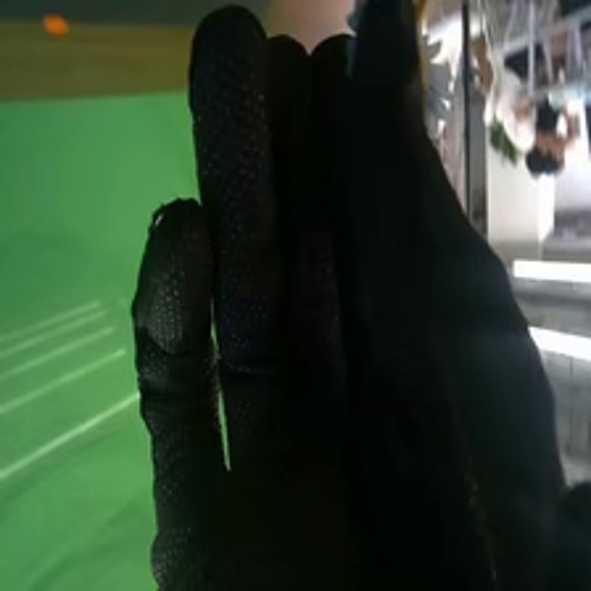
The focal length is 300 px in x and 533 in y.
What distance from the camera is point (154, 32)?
0.24m

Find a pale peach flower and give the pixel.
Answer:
[310,19]
